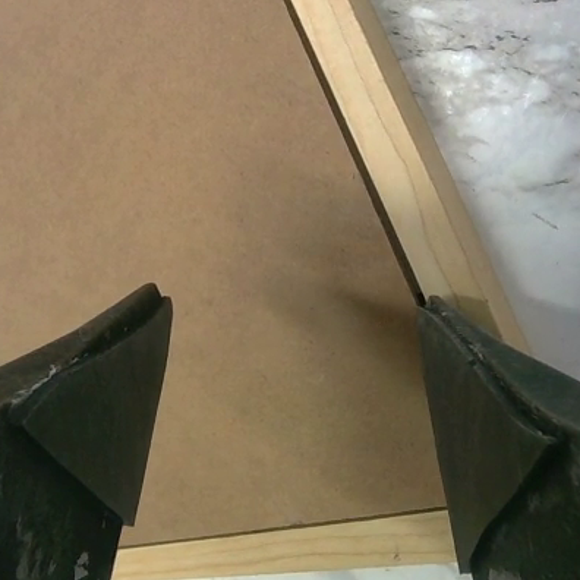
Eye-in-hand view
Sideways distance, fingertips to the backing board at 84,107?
Should be 8.1 cm to the left.

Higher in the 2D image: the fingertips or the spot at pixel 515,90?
The spot at pixel 515,90 is higher in the 2D image.

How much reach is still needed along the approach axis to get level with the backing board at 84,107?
About 9.7 cm, forward only.

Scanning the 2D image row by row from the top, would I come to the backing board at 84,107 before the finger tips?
Yes.

